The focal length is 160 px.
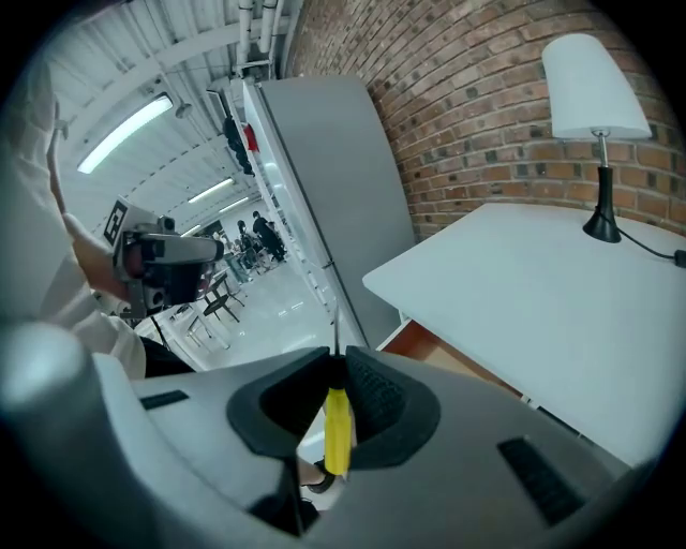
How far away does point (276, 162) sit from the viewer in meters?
0.51

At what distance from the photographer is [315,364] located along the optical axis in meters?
0.09

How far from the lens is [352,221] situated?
2.235 ft

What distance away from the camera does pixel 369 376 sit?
7.8 cm

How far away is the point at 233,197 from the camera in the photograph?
3.96 meters

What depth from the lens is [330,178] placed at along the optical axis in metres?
0.60

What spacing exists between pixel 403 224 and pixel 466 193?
1.110ft

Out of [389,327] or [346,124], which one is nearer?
[346,124]

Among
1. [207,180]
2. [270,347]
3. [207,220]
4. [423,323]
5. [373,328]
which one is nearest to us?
[423,323]

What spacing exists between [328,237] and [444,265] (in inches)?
18.55

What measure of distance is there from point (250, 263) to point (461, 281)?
177.83 inches

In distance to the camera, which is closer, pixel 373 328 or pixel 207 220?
pixel 373 328

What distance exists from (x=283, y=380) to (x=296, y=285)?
2.56 metres

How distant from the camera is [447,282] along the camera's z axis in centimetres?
23.4

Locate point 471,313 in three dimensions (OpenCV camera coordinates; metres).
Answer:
(0.165, 0.056, 0.168)

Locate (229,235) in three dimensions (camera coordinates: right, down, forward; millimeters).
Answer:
(-3211, -984, 4124)

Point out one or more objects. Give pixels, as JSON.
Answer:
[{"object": "yellow-handled screwdriver", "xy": [337, 427]}]

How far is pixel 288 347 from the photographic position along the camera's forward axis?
4.347 ft
